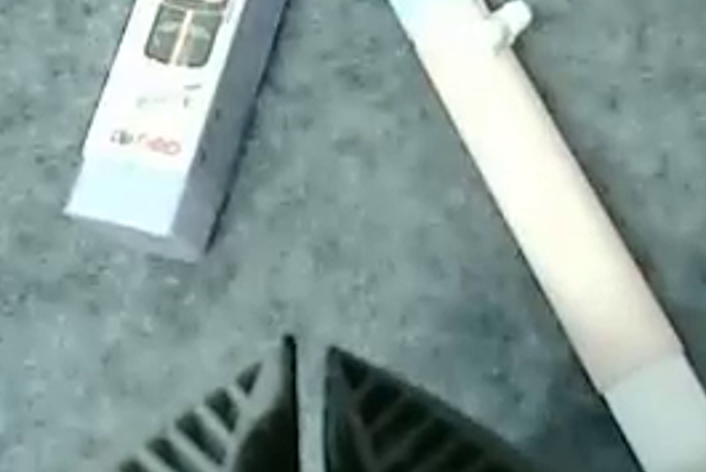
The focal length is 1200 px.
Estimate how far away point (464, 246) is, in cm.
16.1
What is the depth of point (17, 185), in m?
0.17
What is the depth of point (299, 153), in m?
0.17
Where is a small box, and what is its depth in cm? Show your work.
Location: (171, 113)
Edge pixels: (130, 24), (262, 65)
Span in the image = sqrt((262 - 130)**2 + (65 - 24)**2) = 138 px
Physical span ~ 1.9 cm
Distance = focal length * physical span / span in the image = 1200 * 1.9 / 138 = 16.5 cm
